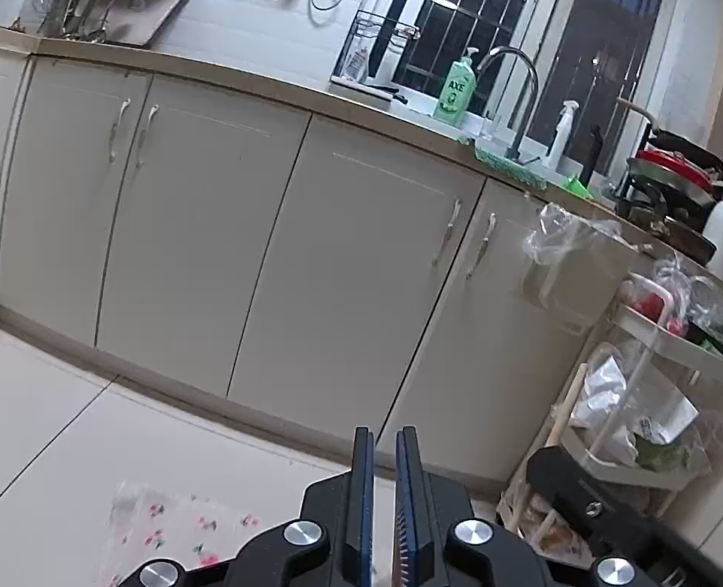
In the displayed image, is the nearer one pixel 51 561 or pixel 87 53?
pixel 51 561

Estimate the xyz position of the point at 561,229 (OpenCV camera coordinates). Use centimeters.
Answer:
(41.4, -13.9, 90.0)

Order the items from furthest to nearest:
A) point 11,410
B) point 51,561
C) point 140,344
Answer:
point 140,344 > point 11,410 > point 51,561

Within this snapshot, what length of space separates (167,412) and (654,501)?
1.303 meters

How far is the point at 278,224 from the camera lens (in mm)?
976

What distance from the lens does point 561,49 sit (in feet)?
5.055

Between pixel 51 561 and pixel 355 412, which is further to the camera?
pixel 355 412

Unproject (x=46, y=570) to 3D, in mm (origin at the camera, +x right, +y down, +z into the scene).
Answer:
(-544, 454, 544)

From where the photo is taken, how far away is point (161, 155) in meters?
0.946

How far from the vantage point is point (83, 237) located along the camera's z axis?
1011 millimetres

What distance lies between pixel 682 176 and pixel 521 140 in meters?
0.597

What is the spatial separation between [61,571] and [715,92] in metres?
2.517

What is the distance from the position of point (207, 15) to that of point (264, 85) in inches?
32.19

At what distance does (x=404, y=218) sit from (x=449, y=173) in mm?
135

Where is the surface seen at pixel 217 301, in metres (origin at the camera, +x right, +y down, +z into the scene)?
(-0.331, 0.015, 1.032)

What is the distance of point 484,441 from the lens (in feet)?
3.505

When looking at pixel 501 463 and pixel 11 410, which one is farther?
pixel 501 463

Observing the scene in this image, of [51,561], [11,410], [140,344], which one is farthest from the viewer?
[140,344]

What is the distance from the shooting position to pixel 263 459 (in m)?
1.065

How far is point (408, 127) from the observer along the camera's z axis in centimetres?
92.8

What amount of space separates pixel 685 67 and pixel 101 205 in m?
2.171

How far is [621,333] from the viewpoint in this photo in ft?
2.976

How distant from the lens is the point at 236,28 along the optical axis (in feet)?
4.615
